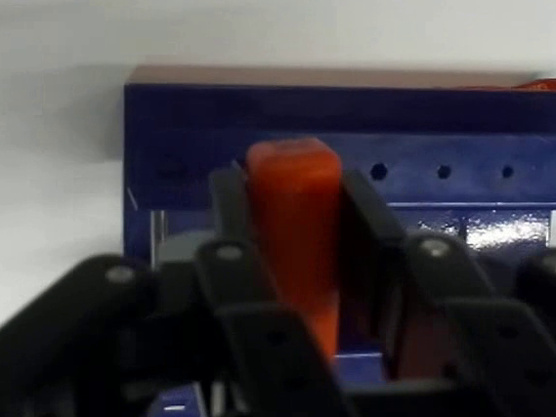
(1) how much further is pixel (118, 7) than pixel (458, 193) from the cam
Solution: 2.2 inches.
(2) how much further is pixel (454, 11) than pixel (433, 357) from the cam
Solution: 9.2 inches.
(3) how much further is the rail at (476, 177) than the orange T-handle hex key at (298, 230) from the cam
Solution: 4.0 inches.
(4) how much further is pixel (86, 243) than pixel (209, 155) from the cam
Solution: 3.9 inches.
